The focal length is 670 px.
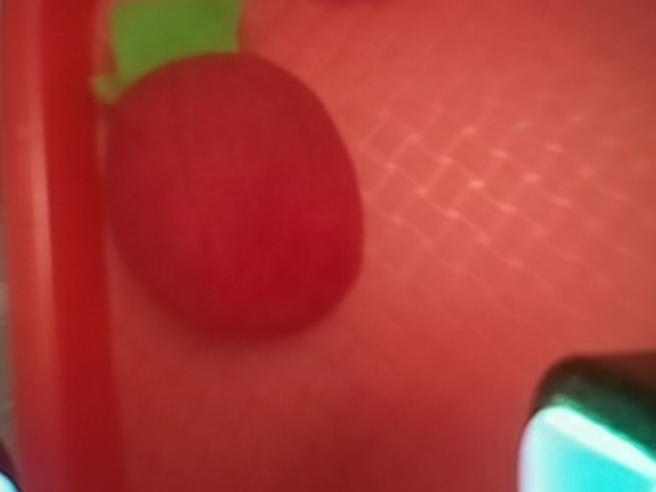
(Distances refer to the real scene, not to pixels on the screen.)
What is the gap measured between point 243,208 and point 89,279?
0.051 metres

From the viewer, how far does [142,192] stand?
0.107 metres

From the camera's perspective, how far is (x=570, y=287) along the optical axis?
14.1 centimetres

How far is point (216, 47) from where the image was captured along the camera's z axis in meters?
0.128

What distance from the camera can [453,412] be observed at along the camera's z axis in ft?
0.457

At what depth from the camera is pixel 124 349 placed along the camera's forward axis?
0.463 feet

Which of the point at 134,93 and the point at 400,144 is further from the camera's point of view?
the point at 400,144

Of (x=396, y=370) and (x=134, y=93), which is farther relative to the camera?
(x=396, y=370)

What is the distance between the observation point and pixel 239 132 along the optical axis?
0.344 ft

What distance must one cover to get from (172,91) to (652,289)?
0.104m

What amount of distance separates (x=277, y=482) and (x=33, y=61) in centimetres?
10.1

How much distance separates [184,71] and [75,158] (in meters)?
0.040

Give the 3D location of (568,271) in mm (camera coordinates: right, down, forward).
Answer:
(50, 5, 141)

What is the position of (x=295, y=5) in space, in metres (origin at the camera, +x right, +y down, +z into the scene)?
(-0.007, -0.053, 0.145)

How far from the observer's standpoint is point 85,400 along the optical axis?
13.2 centimetres

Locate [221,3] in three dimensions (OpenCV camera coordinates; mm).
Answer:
(-21, -48, 129)

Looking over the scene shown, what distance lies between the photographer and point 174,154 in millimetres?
104

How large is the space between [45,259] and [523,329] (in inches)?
3.86

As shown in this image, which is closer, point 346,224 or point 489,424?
point 346,224

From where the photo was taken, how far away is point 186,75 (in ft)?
0.361

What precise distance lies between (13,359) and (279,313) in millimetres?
56
